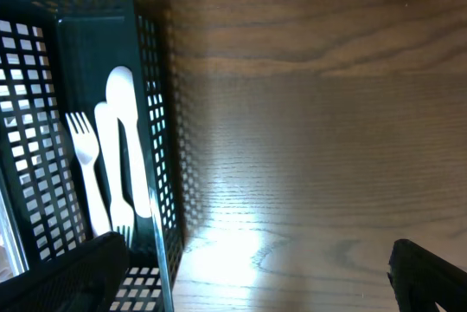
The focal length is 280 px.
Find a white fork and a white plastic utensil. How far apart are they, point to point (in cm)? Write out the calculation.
White fork: pixel (84, 139), depth ≈ 28.6 cm
White plastic utensil: pixel (121, 94), depth ≈ 27.3 cm
Gap in the image plane ≈ 6.2 cm
Depth gap = 28.6 − 27.3 = 1.3 cm
Straight-line distance = √(gap in the image plane² + depth gap²) = √(6.2² + 1.3²) = 6.3 cm
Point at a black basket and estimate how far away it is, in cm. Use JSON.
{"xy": [57, 42], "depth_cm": 26.6}
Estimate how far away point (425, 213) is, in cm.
30.6
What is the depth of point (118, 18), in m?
0.261
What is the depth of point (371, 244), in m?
0.319
